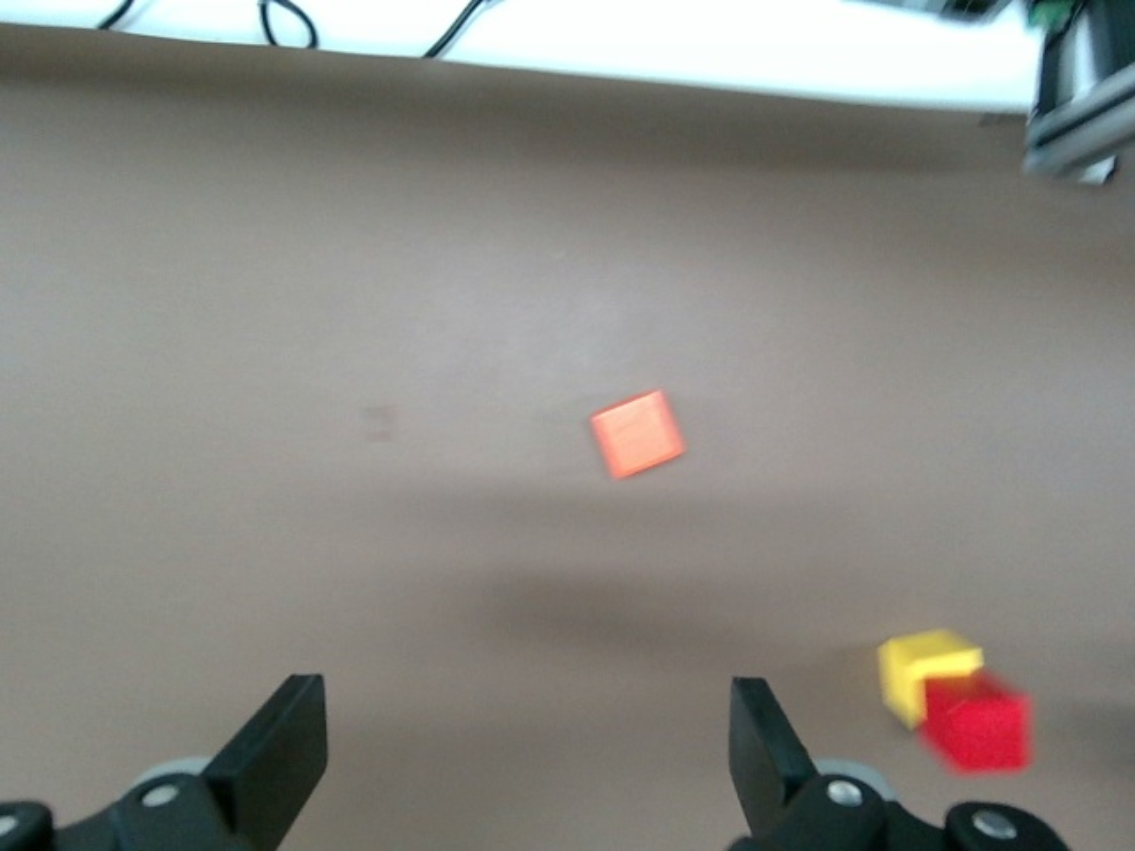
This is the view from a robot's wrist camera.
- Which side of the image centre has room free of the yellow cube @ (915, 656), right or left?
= left
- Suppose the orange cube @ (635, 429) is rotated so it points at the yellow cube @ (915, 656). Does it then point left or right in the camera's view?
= right
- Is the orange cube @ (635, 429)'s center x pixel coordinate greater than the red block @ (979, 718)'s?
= no
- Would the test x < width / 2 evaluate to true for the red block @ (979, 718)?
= no
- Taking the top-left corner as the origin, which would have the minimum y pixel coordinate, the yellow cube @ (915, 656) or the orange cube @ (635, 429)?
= the orange cube
